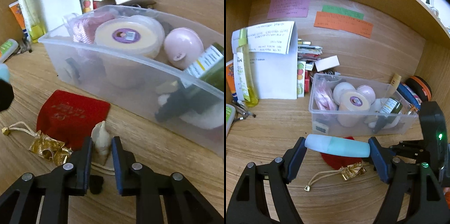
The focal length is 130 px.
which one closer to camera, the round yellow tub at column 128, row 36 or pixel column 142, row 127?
The round yellow tub at column 128, row 36

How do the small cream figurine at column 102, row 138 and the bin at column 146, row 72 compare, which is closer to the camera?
The bin

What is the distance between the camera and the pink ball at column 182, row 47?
Approximately 14.6 centimetres

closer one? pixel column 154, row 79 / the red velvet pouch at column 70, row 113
Pixel column 154, row 79

